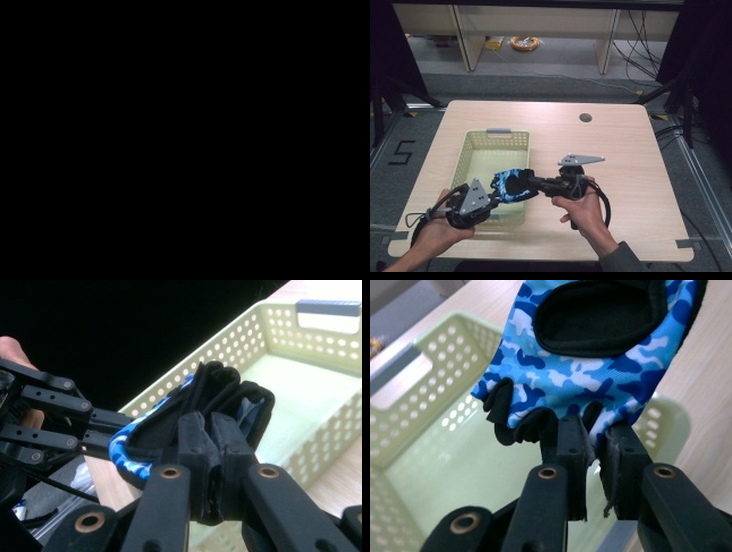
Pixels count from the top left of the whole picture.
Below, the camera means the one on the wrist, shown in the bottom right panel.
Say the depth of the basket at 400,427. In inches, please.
12.0
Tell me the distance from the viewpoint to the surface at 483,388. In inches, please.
5.1
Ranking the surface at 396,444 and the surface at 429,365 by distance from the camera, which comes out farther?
surface at 429,365
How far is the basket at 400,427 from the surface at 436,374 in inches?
3.0
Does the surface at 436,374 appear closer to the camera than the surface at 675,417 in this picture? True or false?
False.
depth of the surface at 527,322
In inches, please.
4.0
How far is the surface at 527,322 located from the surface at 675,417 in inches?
4.3
